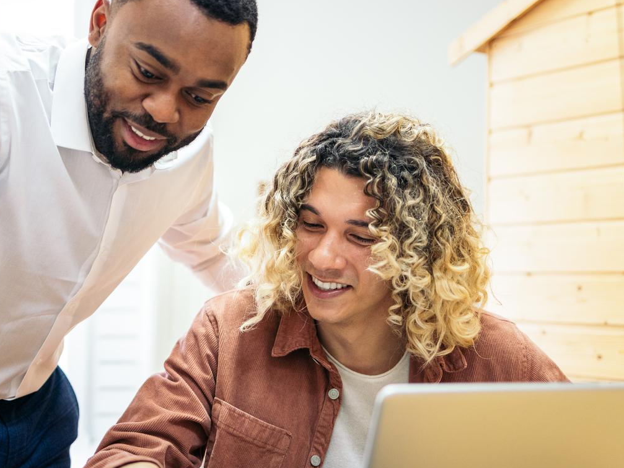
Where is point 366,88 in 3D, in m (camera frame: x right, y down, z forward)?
(0.19, -0.50, 2.97)

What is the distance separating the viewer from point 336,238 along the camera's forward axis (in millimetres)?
1391

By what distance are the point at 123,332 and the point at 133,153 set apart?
57.4 inches

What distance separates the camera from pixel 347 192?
55.3 inches

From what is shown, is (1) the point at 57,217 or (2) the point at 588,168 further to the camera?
(2) the point at 588,168

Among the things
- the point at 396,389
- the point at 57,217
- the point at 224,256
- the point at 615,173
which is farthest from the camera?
the point at 615,173

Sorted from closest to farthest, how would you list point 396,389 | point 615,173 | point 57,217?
point 396,389 < point 57,217 < point 615,173

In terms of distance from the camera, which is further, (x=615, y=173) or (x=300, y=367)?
(x=615, y=173)

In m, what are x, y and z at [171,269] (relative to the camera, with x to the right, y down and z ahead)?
(-0.45, 0.12, 2.67)

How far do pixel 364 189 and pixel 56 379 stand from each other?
66 cm

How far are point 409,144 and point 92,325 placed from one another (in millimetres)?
1464

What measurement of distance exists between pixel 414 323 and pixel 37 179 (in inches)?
25.6

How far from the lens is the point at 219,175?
2743mm

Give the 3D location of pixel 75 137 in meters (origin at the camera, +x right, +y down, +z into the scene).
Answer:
(-0.37, -0.15, 1.28)

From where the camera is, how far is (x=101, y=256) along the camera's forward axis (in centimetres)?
139

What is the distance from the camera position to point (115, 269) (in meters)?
1.47

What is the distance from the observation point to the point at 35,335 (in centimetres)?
134

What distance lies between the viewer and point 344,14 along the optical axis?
2.93 metres

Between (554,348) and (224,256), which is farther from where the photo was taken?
(554,348)

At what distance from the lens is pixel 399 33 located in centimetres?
301

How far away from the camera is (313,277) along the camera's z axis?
1.39m

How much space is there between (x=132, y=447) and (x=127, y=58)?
21.3 inches

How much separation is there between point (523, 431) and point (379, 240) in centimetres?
67
